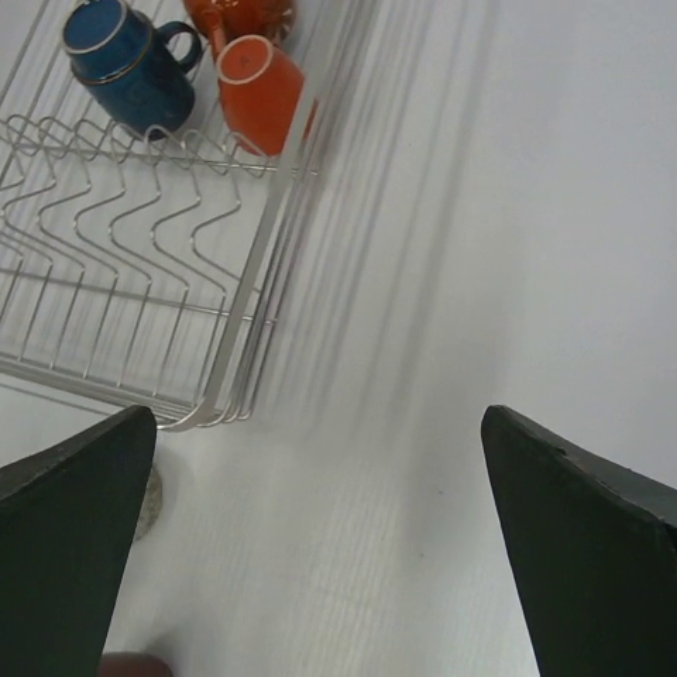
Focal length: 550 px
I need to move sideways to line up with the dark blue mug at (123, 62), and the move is 13.1 centimeters left.
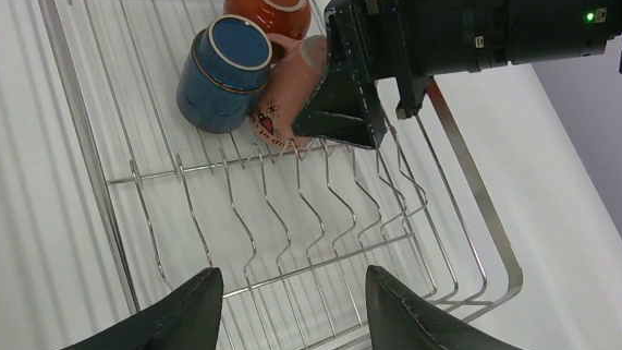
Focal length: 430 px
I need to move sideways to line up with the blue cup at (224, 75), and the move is 5.1 centimeters left.
